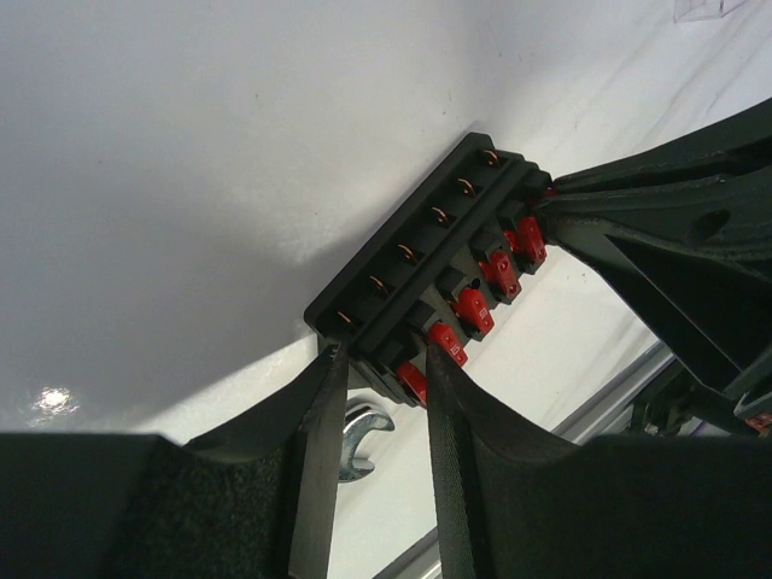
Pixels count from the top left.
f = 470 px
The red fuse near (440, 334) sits 1.0 in from the gripper's fingertips.
